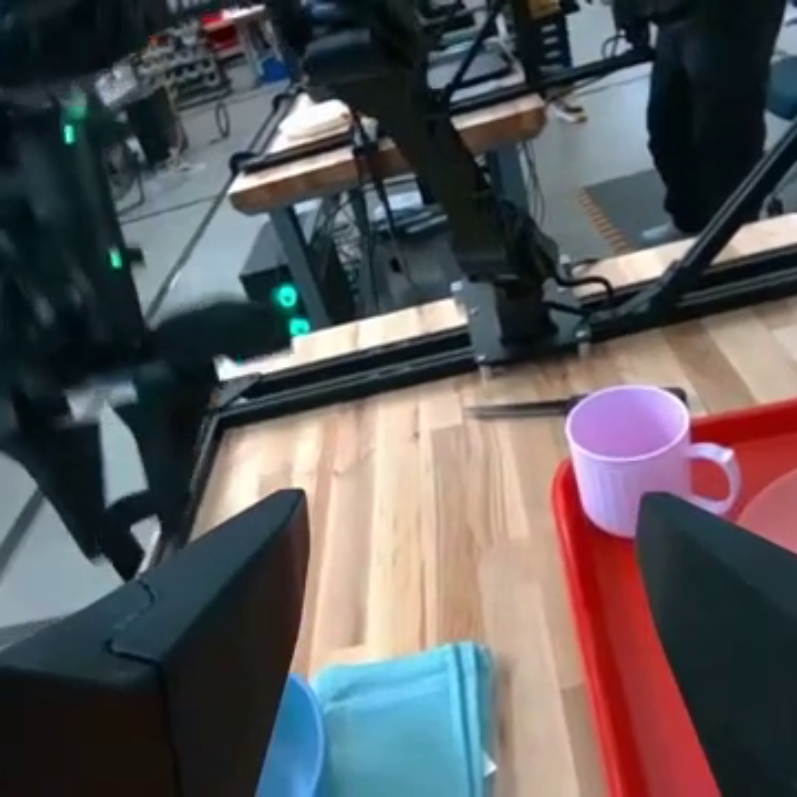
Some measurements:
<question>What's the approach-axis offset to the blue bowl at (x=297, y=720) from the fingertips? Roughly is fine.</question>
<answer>Something like 10 inches.</answer>
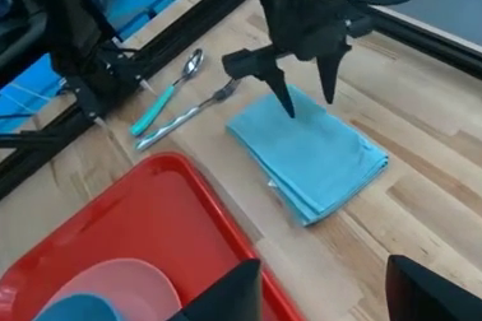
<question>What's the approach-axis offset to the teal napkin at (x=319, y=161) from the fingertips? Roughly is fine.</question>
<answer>Something like 16 inches.</answer>
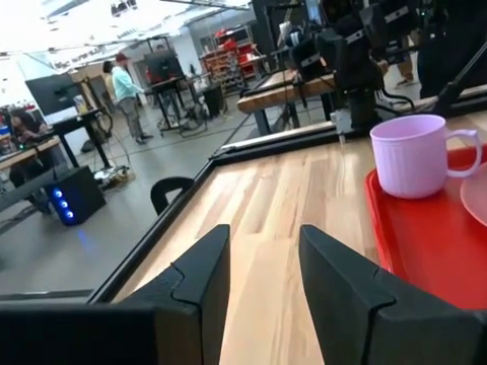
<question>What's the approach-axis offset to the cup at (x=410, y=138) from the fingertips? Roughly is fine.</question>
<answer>Something like 13 inches.</answer>
